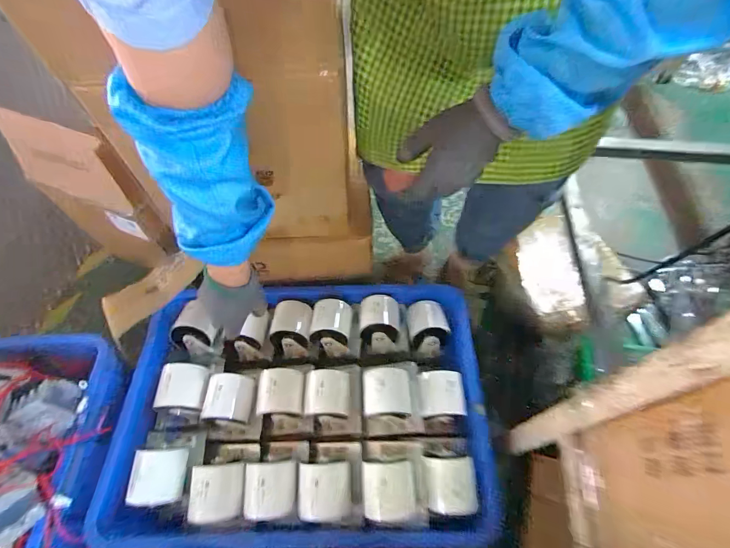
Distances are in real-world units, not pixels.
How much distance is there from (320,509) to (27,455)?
0.445 metres

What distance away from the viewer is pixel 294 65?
0.398m

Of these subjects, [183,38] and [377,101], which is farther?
[377,101]

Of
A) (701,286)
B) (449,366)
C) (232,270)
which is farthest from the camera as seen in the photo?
(701,286)

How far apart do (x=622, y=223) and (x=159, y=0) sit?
1.325 meters

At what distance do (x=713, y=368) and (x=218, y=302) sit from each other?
0.521 meters

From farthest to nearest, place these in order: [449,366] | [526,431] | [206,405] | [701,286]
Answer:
[701,286] > [449,366] > [206,405] > [526,431]

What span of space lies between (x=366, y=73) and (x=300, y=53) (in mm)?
111

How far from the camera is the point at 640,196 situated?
3.711 ft

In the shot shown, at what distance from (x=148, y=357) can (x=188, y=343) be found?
0.074m

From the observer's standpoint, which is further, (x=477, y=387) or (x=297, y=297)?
(x=297, y=297)

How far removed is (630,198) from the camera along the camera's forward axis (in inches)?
45.11

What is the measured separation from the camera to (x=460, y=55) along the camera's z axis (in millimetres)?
437

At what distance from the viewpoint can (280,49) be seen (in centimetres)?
38.7

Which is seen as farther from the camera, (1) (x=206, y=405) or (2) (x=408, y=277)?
(2) (x=408, y=277)

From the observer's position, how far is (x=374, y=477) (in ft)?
1.774

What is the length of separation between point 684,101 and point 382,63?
1.734 meters

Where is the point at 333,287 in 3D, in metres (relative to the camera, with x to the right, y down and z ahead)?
(-0.066, 0.028, 0.741)

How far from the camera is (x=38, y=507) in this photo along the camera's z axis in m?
0.508

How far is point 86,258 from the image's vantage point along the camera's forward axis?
1007 millimetres

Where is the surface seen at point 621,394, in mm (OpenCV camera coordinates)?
(237, 111, 324)

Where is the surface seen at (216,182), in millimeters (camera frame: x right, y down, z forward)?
(-147, -91, 350)

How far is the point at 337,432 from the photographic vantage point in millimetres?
621
